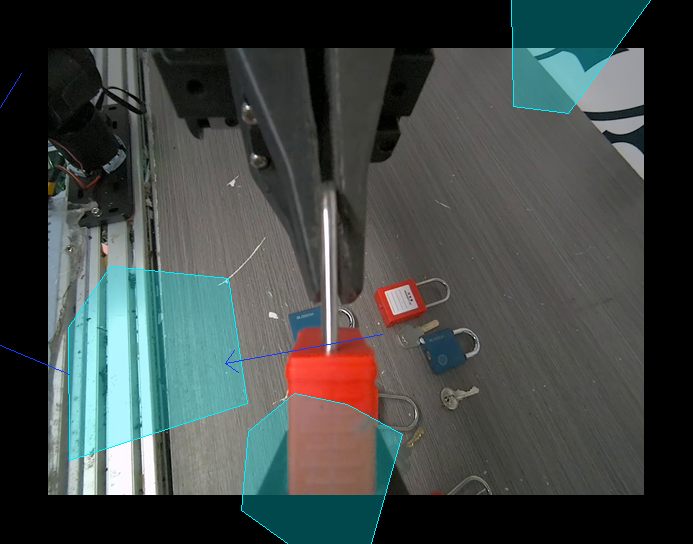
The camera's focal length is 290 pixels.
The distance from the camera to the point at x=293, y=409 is 64 millimeters.
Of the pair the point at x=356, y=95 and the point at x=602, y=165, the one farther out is the point at x=602, y=165.
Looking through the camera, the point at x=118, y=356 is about 283 millimeters away.
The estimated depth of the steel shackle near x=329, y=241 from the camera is 78 millimeters.
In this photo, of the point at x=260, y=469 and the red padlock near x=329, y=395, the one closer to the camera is the red padlock near x=329, y=395.
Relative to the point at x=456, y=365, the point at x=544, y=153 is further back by 170 millimeters.
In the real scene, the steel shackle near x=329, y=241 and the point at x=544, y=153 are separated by 542 millimeters, point to point.
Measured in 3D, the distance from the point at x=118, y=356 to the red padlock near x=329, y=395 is 322 millimeters.
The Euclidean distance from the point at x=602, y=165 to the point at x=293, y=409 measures 617 millimeters.
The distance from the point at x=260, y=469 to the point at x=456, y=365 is 216 millimeters.
